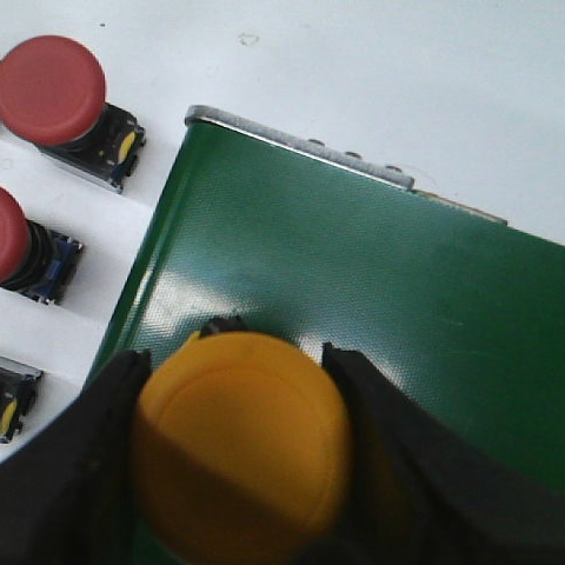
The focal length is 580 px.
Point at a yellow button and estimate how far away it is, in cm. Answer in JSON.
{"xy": [241, 458], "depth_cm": 9.5}
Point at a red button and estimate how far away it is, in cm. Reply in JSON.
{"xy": [48, 82], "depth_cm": 19.4}
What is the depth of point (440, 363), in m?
0.183
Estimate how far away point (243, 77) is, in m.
0.273
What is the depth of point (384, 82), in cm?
27.0
